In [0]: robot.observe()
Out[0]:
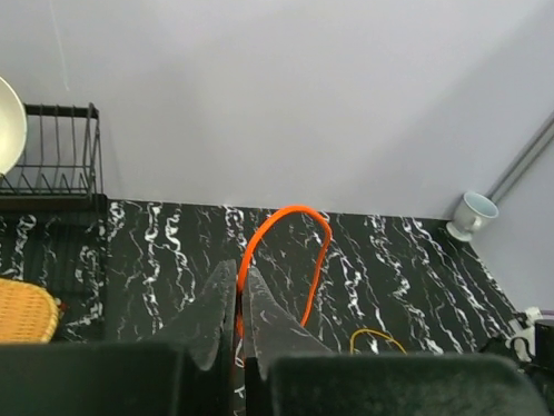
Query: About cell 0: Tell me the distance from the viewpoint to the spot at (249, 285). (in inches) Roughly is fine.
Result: 5
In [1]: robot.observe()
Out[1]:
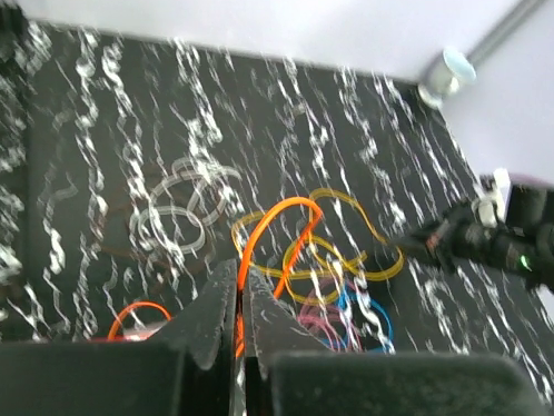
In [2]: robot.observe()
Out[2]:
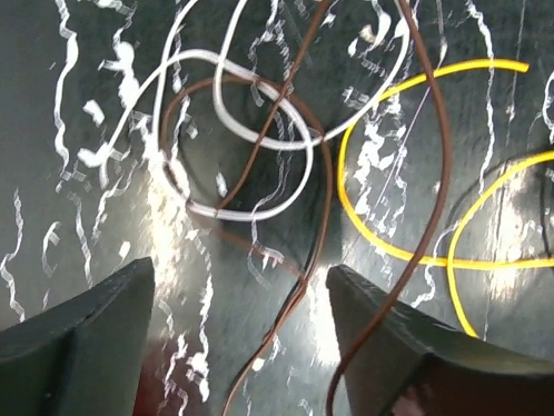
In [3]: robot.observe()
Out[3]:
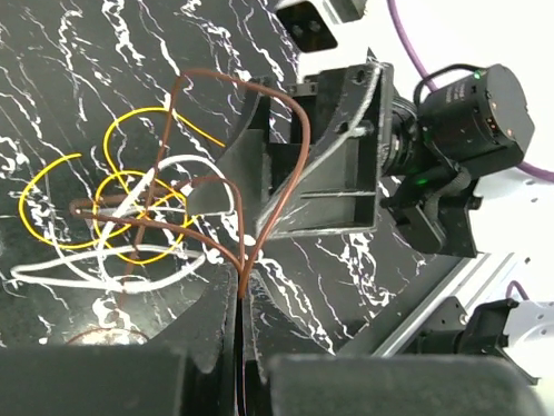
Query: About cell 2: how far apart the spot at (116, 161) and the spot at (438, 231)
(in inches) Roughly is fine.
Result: 6
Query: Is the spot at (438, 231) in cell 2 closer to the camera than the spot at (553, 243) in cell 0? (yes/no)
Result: Yes.
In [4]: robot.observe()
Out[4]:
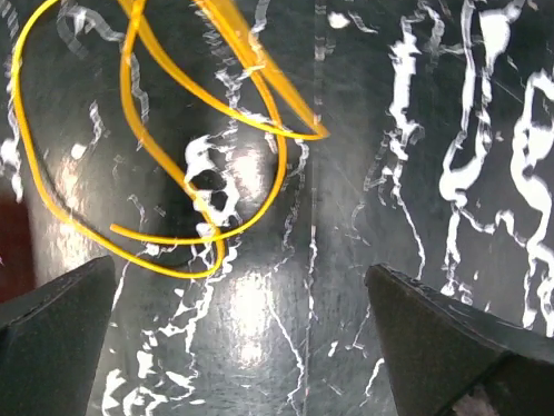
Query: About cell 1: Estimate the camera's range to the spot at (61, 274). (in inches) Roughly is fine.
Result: 19
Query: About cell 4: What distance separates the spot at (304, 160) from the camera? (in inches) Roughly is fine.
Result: 8
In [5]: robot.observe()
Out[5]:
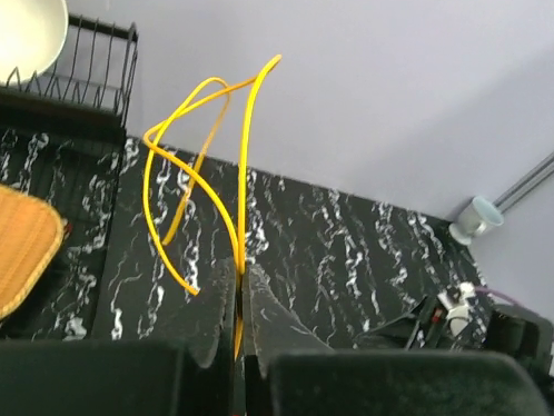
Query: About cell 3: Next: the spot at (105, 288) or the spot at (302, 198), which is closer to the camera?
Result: spot at (302, 198)
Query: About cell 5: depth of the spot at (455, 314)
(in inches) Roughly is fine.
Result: 25
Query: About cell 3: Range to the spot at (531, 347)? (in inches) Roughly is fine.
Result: 17
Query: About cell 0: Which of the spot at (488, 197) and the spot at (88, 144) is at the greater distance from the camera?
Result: spot at (488, 197)
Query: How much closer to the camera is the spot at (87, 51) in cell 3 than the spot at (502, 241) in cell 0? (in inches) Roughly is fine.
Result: 23
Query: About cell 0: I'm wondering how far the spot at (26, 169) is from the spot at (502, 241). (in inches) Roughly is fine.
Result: 41
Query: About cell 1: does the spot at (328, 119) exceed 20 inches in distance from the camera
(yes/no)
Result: Yes.
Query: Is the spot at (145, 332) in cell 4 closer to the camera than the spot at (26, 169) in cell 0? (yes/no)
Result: Yes.
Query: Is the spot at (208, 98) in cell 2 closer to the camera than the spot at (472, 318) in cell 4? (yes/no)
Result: No.
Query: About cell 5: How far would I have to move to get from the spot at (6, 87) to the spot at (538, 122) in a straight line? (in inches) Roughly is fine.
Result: 38
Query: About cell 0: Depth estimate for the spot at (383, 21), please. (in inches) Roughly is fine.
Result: 28
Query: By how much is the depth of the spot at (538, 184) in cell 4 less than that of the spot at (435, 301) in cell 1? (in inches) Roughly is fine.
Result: 18
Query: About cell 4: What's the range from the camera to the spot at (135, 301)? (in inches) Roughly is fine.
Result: 8
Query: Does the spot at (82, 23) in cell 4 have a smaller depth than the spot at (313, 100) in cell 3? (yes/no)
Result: Yes.
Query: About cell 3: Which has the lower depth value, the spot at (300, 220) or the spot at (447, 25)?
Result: spot at (300, 220)
